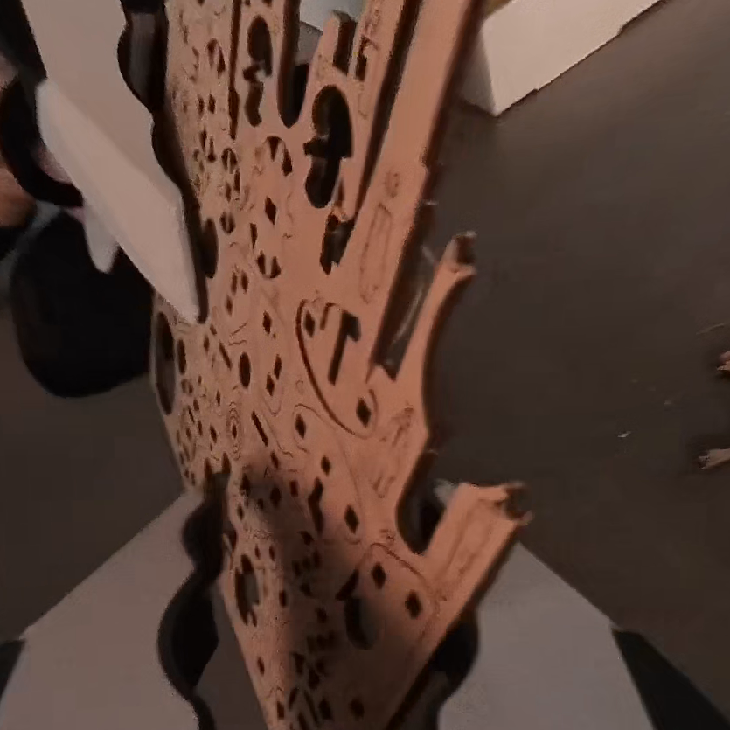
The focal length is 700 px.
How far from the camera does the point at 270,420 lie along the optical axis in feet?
0.452

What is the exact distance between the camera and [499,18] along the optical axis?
0.288 metres

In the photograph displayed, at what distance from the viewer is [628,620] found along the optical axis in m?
0.149

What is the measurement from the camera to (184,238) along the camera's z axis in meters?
0.178

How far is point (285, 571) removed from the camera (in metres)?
0.132

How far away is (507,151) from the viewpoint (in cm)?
29.0

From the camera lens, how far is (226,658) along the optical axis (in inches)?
6.74

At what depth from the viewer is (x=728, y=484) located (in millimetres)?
166
